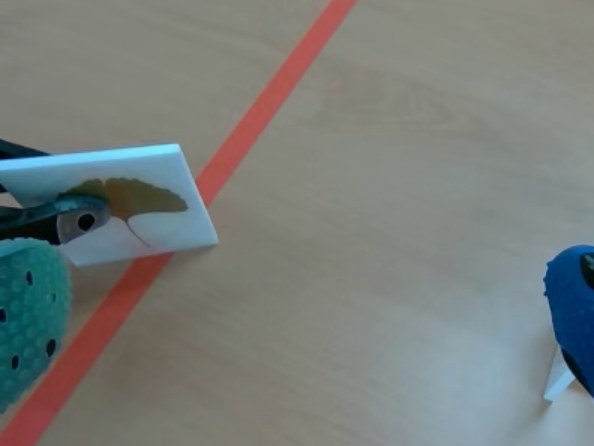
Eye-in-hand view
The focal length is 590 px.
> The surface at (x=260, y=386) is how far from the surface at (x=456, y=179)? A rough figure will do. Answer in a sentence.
As the crow flies, the surface at (x=456, y=179) to the surface at (x=260, y=386) is 0.19m.
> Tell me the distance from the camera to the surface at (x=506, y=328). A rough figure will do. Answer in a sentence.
From the lens, the surface at (x=506, y=328) is about 0.33m away.
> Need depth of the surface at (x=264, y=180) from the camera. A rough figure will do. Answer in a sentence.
The distance between the lens and the surface at (x=264, y=180) is 0.40m.
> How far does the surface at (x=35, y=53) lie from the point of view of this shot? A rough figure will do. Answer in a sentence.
The surface at (x=35, y=53) lies at roughly 0.50m from the camera.
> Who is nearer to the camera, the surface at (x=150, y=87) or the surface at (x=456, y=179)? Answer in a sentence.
Between the surface at (x=456, y=179) and the surface at (x=150, y=87), the nearer to the camera turns out to be the surface at (x=456, y=179).
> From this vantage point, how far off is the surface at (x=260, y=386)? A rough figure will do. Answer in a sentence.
Seen from the camera, the surface at (x=260, y=386) lies at a depth of 0.33m.
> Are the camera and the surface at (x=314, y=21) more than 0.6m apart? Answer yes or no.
no
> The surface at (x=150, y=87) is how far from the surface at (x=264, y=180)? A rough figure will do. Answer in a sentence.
The estimated distance from the surface at (x=150, y=87) to the surface at (x=264, y=180) is 0.13m.
